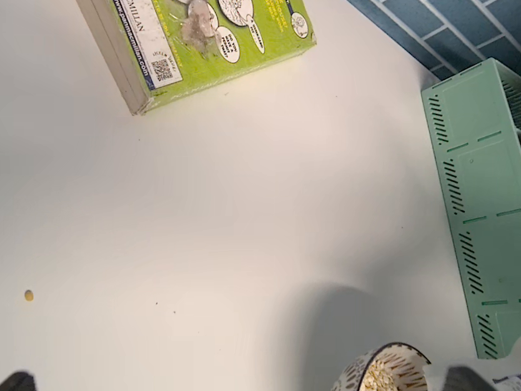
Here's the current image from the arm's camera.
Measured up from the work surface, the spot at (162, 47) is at 32 millimetres.
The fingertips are 145 millimetres off the work surface.
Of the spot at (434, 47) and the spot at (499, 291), the spot at (499, 291) is higher.
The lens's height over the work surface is 231 millimetres.
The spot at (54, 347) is 0 millimetres above the work surface.
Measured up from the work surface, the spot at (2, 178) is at 0 millimetres.
